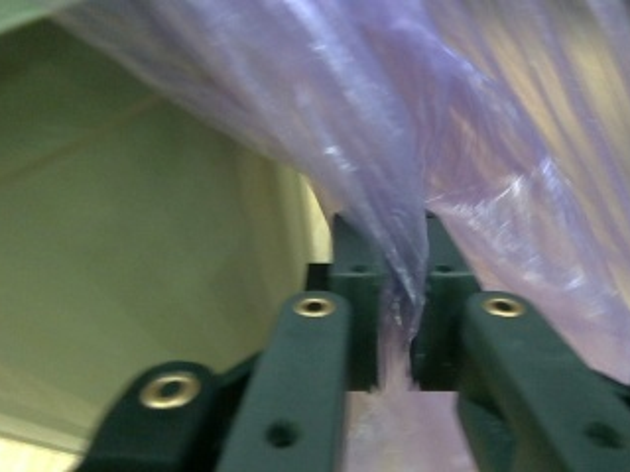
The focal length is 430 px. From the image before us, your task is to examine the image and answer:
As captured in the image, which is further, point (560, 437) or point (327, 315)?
point (327, 315)

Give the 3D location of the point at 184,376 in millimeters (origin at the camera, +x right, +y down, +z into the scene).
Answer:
(-19, 21, 64)

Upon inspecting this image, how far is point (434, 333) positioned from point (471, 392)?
13 millimetres

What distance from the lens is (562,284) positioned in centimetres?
20.6

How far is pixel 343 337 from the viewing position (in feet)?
0.220

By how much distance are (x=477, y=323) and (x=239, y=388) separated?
4.0 centimetres

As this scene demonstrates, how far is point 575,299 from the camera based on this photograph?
0.206 metres

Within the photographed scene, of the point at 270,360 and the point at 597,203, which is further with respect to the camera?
the point at 597,203

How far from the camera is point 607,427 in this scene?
48mm

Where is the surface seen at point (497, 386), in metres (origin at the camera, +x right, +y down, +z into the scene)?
(0.027, 0.022, 0.061)

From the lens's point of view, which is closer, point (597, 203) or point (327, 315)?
point (327, 315)

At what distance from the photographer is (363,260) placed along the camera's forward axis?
87mm

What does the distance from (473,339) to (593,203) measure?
23.0cm

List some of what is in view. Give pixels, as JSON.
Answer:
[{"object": "purple plastic bag", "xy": [481, 148]}]

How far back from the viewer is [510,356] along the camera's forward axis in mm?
60

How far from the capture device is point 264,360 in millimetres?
63

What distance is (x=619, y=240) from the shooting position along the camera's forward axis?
0.788ft

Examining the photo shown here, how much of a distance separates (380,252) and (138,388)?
0.054 meters
